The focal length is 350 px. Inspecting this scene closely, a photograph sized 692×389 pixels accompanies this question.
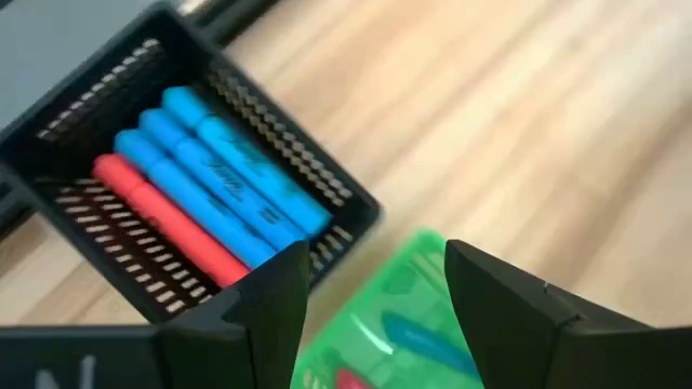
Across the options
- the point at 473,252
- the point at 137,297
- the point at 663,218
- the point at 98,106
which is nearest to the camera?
the point at 473,252

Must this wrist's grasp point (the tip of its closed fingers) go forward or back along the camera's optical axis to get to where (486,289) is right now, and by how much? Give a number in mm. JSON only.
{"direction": "back", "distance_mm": 29}

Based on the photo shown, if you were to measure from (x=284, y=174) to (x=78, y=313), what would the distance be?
0.496 ft

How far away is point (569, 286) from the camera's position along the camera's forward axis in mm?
232

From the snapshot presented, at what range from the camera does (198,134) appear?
20.9cm

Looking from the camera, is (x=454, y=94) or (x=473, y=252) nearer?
(x=473, y=252)

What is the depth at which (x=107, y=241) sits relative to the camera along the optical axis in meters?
0.176

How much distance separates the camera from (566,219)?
23.6 cm

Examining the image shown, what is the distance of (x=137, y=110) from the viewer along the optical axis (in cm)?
20.8

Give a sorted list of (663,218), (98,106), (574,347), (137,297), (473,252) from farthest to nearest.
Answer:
(663,218) > (98,106) > (137,297) > (473,252) > (574,347)

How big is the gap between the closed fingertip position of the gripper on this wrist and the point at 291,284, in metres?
0.036

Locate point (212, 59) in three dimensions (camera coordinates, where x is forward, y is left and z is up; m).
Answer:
(0.181, 0.071, 0.072)

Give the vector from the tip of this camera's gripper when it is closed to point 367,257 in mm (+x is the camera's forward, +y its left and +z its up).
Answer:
(116, -1, -19)

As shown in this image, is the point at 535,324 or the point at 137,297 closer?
the point at 535,324

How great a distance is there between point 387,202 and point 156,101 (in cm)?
15.8

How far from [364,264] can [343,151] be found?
74 millimetres

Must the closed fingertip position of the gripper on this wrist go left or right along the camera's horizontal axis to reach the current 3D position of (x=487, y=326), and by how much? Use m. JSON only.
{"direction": "right", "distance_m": 0.022}

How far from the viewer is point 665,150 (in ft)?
0.806

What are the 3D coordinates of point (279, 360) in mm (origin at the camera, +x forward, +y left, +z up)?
(75, 15, -35)

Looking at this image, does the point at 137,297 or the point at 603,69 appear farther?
the point at 603,69

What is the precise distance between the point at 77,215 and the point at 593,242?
0.309 meters

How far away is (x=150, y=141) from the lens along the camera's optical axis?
0.679 feet

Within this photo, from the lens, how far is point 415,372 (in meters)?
0.220

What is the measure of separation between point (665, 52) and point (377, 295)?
27.4 centimetres

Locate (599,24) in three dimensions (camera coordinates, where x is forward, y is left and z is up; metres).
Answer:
(0.253, -0.183, 0.127)

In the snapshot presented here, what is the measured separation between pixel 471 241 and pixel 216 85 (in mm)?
186

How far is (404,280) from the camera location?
8.74 inches
